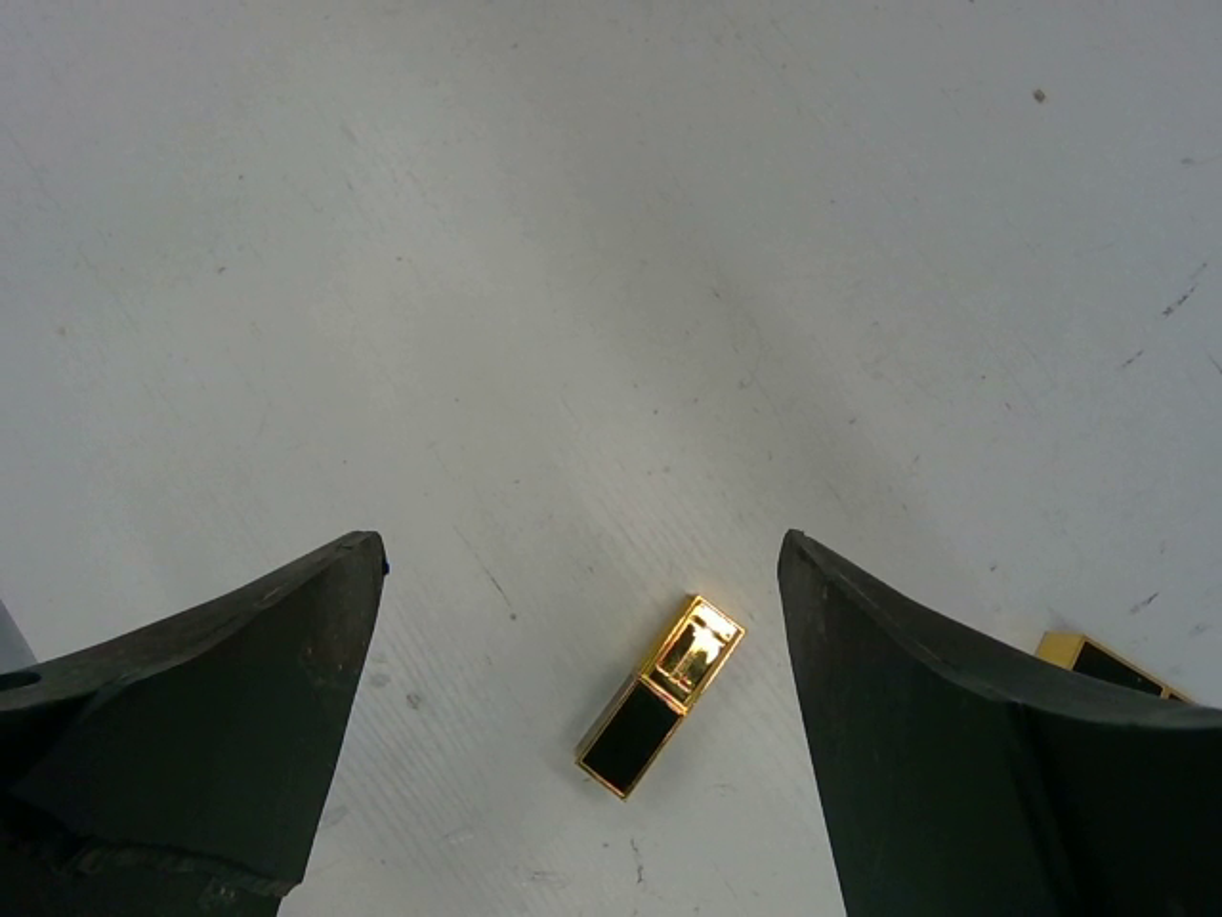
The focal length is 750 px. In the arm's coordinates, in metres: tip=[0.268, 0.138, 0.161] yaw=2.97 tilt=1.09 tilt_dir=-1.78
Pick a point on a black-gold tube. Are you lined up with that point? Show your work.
Black-gold tube: pixel (659, 719)
Spot straight below the gripper: (567, 587)
Offset right in the image ≈ 0.033 m
Offset up in the image ≈ -0.047 m
Image right, in the arm's axes = (cos(yaw), sin(yaw)) = (cos(2.97), sin(2.97)) = (-0.985, 0.171)
Image up, in the arm's axes = (-sin(yaw), cos(yaw)) = (-0.171, -0.985)
Move = offset right × image right + offset up × image up = 0.033 × (-0.985, 0.171) + (-0.047) × (-0.171, -0.985) = (-0.024, 0.052) m
Goal = tip + move = (0.268, 0.138) + (-0.024, 0.052) = (0.244, 0.190) m
Length of the move = √((-0.024)² + 0.052²) = 0.057 m
Lined up (within 0.02 m)? 0.057 ≥ 0.02, so no
